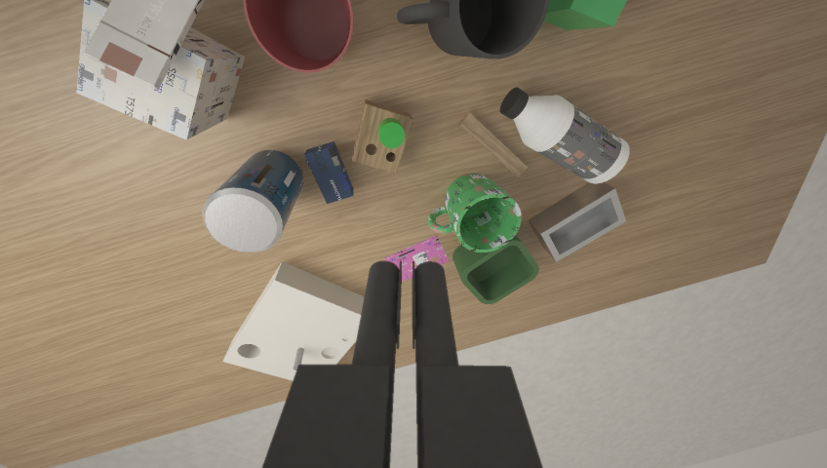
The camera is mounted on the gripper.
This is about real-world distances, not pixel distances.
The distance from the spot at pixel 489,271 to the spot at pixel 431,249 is 4 in.
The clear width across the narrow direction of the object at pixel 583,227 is 2 in.
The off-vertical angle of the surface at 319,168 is 90 degrees.
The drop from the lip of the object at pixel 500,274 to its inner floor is 2 in.
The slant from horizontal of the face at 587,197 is 90 degrees.
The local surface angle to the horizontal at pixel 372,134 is 0 degrees.
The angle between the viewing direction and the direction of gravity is 32 degrees.
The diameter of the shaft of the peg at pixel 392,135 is 1 in.
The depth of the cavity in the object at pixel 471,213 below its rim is 3 in.
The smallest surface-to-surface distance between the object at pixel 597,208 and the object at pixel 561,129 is 1 in.
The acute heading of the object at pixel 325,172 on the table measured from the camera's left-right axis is 75 degrees.
